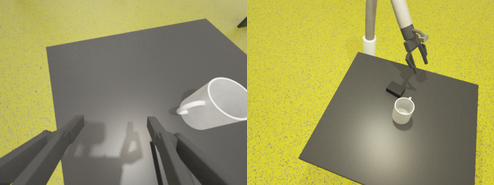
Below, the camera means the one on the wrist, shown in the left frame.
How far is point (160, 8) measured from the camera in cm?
181.0

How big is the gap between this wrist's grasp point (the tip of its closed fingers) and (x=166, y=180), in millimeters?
166

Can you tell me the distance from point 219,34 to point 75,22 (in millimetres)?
1578

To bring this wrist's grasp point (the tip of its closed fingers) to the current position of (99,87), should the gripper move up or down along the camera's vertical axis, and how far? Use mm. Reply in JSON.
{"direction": "up", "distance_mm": 52}

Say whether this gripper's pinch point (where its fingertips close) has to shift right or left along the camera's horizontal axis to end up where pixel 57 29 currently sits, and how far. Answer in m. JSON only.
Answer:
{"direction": "left", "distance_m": 0.798}

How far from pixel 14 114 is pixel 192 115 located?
120.6cm

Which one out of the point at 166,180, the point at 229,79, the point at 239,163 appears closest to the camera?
the point at 166,180

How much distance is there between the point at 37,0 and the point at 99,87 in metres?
2.192

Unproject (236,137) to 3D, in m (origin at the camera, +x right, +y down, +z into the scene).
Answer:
(0.292, 0.116, 0.293)

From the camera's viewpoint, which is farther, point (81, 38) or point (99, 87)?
point (81, 38)

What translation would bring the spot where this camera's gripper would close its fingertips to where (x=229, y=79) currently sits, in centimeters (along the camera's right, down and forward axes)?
(23.5, -6.6, 8.6)

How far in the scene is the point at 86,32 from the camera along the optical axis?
1.401 metres

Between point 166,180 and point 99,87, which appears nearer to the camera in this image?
point 166,180

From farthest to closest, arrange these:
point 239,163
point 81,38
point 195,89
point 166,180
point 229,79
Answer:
point 81,38 → point 195,89 → point 239,163 → point 229,79 → point 166,180

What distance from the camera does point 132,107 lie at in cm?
30.7

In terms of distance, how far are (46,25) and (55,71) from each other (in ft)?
4.958

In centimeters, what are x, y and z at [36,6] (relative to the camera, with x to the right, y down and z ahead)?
(-121.0, -119.4, 156.5)

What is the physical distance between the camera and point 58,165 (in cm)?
76.8

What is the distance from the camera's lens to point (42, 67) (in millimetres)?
1117

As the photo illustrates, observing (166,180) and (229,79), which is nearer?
(166,180)

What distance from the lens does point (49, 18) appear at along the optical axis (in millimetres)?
1471

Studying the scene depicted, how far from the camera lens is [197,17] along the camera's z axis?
1.781 meters

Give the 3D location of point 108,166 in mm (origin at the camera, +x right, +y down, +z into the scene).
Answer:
(-32, 158, 241)

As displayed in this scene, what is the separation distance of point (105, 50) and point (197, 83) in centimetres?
32.4

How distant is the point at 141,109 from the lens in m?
0.306

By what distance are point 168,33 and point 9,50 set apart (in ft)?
5.116

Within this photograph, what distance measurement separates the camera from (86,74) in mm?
343
